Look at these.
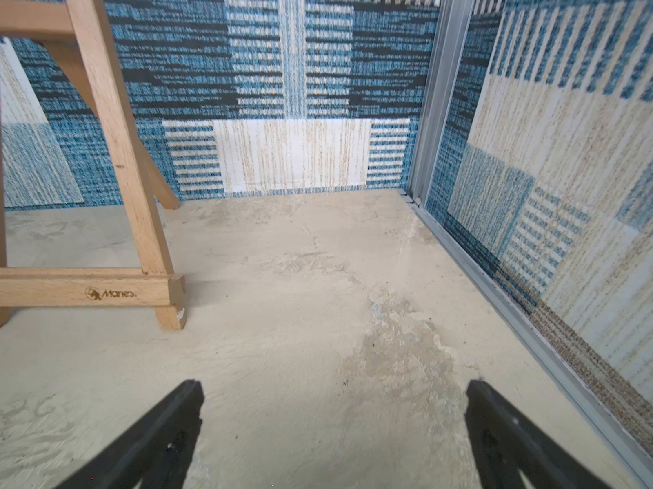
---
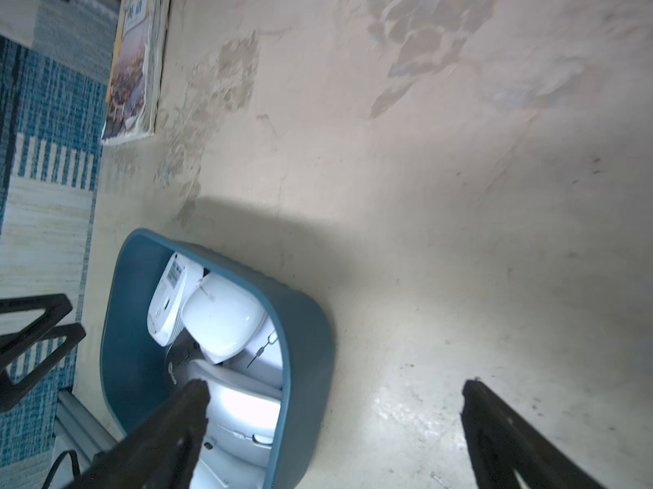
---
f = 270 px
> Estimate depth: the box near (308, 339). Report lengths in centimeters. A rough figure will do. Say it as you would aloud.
seventeen centimetres
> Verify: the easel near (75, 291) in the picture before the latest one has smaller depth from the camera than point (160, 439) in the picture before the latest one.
no
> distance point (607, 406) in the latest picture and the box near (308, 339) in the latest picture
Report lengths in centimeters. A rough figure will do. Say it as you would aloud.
fifteen centimetres
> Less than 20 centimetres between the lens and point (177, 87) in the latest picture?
no
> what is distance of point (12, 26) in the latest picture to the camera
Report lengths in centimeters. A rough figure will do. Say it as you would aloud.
forty-seven centimetres
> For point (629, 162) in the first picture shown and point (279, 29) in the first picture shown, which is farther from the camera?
point (279, 29) in the first picture shown
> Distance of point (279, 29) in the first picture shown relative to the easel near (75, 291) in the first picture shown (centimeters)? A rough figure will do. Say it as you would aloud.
thirty-seven centimetres
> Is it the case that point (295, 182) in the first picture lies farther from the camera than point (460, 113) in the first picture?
yes
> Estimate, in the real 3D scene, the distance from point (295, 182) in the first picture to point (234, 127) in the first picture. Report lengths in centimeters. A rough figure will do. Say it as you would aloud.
thirteen centimetres
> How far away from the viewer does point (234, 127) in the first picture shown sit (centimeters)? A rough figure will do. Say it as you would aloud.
forty-three centimetres
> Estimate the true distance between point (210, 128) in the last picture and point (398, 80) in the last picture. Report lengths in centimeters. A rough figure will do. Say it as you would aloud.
twenty-three centimetres
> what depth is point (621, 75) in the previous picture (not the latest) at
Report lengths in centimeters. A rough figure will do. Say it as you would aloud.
twenty-two centimetres
